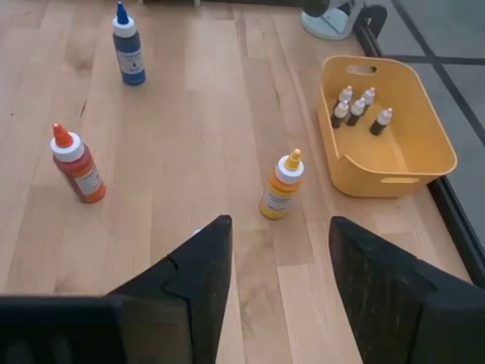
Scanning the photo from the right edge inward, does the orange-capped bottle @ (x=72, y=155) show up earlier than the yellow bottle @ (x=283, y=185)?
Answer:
No
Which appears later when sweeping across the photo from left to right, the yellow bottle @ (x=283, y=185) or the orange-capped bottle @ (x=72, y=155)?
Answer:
The yellow bottle
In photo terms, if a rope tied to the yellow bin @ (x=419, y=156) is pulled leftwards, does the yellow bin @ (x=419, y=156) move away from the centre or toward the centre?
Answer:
Toward the centre
